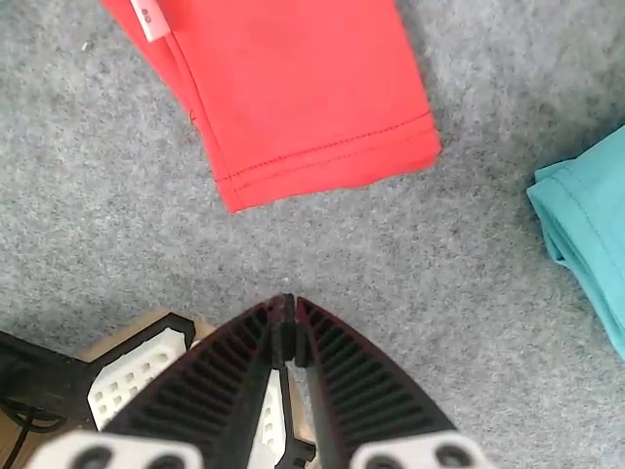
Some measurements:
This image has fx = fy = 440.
Where along the depth axis is the surface at (412,116), counting from the camera?
Answer: 18.5 centimeters
Where along the depth axis is the surface at (205,370), counting from the camera?
Answer: 9.6 centimeters
Where along the depth axis is the surface at (525,451), counting from the camera?
Answer: 27.5 centimeters
Where along the depth axis is the surface at (53,357), counting from the camera?
Answer: 24.0 centimeters
Where along the depth axis is the surface at (551,322), counting from the camera?
Answer: 24.0 centimeters
